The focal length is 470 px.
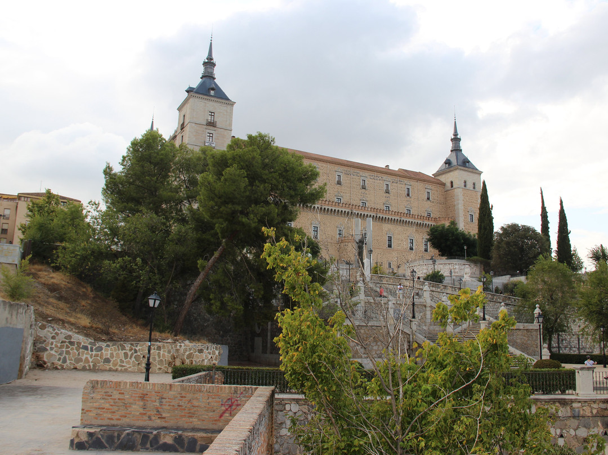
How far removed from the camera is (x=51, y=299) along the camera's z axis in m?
17.3

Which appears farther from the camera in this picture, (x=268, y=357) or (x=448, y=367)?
(x=268, y=357)

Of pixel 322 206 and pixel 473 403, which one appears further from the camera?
pixel 322 206

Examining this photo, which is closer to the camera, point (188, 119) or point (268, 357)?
point (268, 357)

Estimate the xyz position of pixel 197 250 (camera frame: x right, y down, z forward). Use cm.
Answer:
(-479, 103, 2142)

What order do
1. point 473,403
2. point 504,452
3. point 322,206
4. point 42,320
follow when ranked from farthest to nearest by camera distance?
point 322,206, point 42,320, point 504,452, point 473,403

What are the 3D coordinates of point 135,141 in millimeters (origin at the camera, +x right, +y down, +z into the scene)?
(-8405, -4322, 23750)

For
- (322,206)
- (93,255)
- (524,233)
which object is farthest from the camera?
(322,206)

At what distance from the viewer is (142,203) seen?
76.8 feet

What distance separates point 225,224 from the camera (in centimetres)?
1942

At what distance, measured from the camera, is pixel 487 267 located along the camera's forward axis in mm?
49812

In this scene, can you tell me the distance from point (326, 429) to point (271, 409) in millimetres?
1802

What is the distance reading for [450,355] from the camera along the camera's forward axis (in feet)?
20.3

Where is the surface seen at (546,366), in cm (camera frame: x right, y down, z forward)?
(837, 479, 1639)

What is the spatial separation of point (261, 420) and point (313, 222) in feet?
162

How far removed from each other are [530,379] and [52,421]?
11.0m

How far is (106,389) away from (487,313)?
87.1 feet

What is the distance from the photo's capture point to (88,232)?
839 inches

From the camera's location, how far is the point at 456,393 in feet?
20.3

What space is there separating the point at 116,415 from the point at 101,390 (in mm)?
470

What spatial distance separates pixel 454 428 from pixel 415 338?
16.5 meters

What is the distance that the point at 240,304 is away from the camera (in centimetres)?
1931

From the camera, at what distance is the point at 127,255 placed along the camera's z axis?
21344 mm
